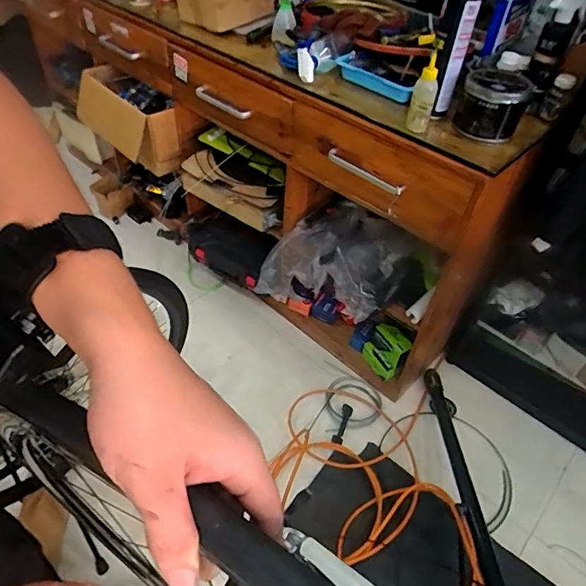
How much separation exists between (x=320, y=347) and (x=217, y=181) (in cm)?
64.4

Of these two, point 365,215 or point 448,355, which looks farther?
point 448,355

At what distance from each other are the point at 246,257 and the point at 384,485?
0.901 m

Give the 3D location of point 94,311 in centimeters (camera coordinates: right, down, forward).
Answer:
(-9.9, 0.9, 23.3)

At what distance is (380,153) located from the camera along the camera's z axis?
3.362ft

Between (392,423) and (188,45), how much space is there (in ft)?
3.996

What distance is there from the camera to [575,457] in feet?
4.523

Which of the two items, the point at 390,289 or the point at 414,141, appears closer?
the point at 414,141

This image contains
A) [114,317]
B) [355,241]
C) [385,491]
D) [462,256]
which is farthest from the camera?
[355,241]

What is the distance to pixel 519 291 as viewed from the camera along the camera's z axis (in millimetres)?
1392

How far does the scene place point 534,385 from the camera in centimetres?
143.0

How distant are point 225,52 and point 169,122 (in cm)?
37.5

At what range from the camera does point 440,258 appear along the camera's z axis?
1.168 m

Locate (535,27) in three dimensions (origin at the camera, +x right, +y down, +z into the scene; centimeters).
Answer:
(68.0, -74.4, 130.3)

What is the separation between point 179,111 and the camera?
150.8cm

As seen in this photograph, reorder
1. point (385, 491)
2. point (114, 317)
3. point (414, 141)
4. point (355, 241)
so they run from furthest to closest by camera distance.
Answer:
point (355, 241)
point (385, 491)
point (414, 141)
point (114, 317)

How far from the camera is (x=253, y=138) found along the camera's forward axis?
4.249 ft

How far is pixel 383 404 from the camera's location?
4.738ft

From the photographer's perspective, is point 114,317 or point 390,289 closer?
point 114,317

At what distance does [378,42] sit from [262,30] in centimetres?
36.8

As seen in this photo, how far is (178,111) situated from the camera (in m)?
1.507

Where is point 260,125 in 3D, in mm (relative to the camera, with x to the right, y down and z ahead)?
(-83, -433, 1198)

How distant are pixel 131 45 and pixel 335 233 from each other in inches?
33.50
